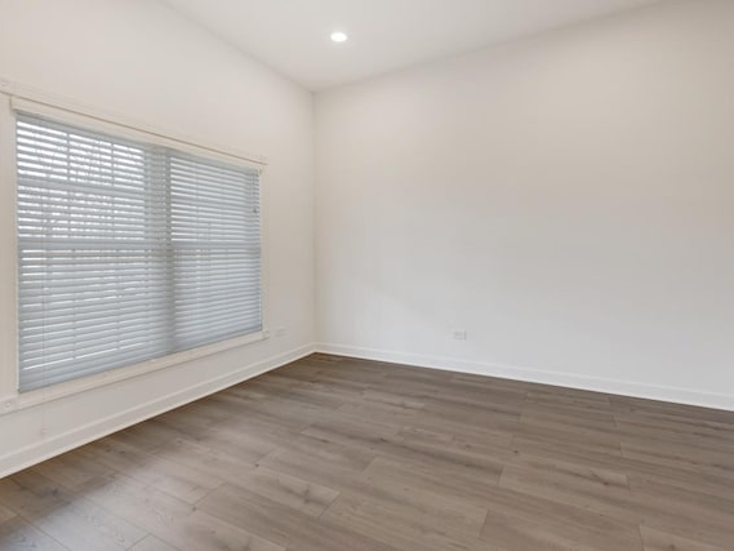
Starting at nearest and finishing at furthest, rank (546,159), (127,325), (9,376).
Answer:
(9,376) → (127,325) → (546,159)

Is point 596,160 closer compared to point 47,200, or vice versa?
point 47,200

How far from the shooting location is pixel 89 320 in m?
2.52

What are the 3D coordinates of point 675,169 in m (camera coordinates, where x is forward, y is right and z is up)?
(2.96, 2.48, 0.85)

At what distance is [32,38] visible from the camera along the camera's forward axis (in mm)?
2263

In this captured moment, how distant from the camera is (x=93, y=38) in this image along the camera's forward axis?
2.54 metres

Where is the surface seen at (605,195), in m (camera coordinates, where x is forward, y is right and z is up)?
(3.20, 2.07, 0.69)

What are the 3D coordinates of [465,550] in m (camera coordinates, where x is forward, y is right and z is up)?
(1.55, 0.41, -1.15)

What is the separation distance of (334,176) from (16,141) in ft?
9.53

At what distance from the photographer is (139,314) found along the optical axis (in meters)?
2.83

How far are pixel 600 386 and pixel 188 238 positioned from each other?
12.5 feet

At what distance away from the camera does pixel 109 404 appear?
266 centimetres

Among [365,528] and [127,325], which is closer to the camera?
[365,528]

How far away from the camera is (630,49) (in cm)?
309

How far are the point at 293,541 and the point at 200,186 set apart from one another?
9.15ft

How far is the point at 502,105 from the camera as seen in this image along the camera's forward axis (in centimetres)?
361

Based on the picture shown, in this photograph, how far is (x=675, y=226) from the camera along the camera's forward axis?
9.76 ft

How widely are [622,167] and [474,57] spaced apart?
70.2 inches

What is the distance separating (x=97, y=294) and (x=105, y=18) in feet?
6.24

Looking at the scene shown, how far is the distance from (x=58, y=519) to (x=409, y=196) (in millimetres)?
3627

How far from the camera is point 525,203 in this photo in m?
3.52

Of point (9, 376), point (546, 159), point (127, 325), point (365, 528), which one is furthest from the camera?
point (546, 159)

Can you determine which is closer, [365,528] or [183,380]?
[365,528]
